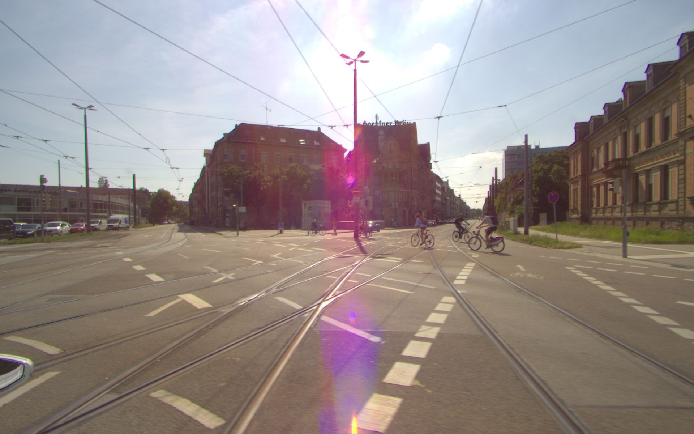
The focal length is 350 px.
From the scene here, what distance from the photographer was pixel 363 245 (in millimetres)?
21584

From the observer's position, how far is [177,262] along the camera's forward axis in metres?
13.0

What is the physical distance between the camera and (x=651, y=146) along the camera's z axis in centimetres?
2942

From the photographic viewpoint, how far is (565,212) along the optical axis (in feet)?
195

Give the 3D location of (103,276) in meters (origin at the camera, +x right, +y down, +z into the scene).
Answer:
(-6.74, 1.41, 9.83)

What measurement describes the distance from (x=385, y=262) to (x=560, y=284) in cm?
557

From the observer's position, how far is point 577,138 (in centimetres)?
4824

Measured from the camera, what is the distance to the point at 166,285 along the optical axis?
28.3ft

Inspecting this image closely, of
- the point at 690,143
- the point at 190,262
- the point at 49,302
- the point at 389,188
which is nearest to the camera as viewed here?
the point at 49,302

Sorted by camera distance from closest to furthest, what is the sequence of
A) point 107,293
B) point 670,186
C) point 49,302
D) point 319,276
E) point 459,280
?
point 49,302, point 107,293, point 459,280, point 319,276, point 670,186

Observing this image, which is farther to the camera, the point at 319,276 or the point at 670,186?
the point at 670,186

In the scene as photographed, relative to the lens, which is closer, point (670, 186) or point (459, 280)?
point (459, 280)

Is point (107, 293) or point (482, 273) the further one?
point (482, 273)

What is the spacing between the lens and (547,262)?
1299cm

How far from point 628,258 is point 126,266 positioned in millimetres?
18874

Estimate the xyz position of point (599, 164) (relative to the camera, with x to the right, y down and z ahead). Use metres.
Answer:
(29.59, -6.66, 41.70)

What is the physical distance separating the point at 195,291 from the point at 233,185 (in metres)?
51.5

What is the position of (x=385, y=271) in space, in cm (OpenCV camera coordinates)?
(112, 137, 1054)

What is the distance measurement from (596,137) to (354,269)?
43.7 m

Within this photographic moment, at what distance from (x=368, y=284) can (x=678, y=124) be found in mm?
29195

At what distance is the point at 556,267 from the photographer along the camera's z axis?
11.7 m

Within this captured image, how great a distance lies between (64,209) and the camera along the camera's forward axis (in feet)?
220

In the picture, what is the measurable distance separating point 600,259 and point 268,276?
44.3 ft
